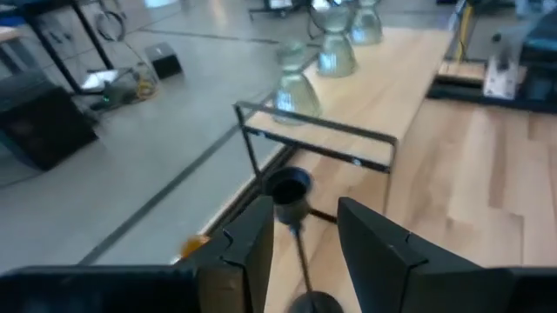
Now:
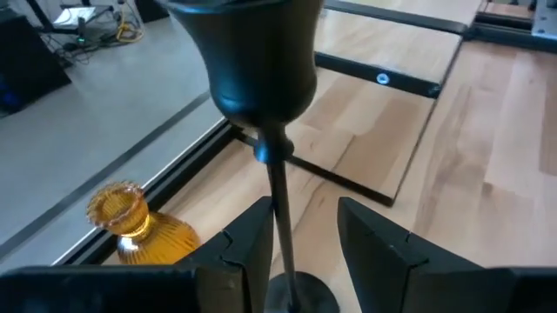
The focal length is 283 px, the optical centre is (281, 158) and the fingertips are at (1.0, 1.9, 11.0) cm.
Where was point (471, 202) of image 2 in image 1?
[438, 233]
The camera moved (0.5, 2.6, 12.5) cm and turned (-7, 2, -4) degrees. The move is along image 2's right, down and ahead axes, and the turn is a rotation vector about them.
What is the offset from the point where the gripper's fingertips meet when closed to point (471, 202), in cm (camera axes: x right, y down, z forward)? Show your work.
In image 1: (438, 233)
Lens distortion: small
With the camera's turn undone = (438, 233) rotated by (7, -2, 4) degrees = (417, 206)
Shift in x = 417 - 471 = -54 px
Pixels from centre = 417 - 281 = 136 px
Depth = (focal length × move right - pixels from centre × move ahead) / shift = (283 × 0.5 - 136 × 12.5) / (-54) = (141.5 - 1700) / (-54) = -1558.5 / (-54) = 28.9 cm
Right of the camera ≈ 19.7 cm
Down from the camera ≈ 4.5 cm
From the fingertips = (right, down, depth) - fingertips = (19.7, 4.5, 28.9) - (1.0, 1.9, 11.0) = (18.7, 2.6, 17.9) cm
Between the fingers? no
